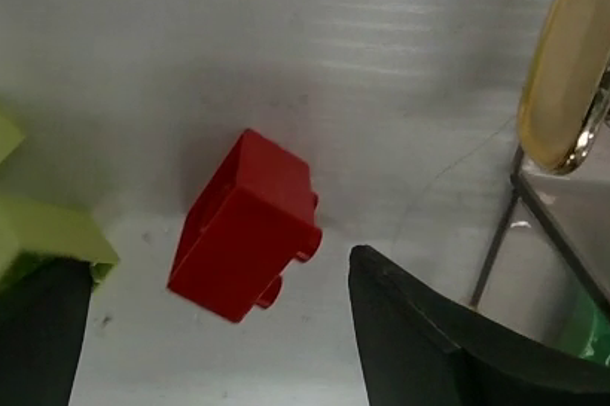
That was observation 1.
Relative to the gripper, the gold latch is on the right.
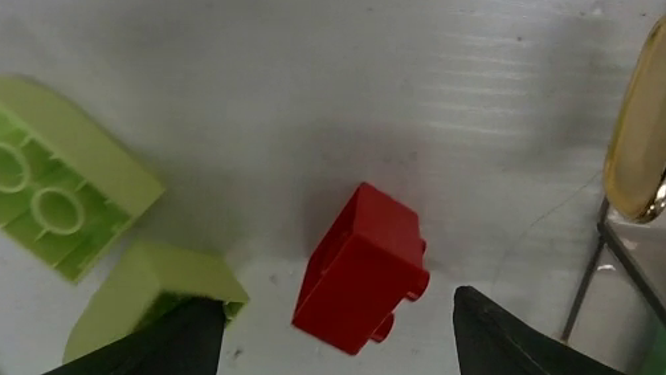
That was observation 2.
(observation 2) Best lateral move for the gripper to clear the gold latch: left.
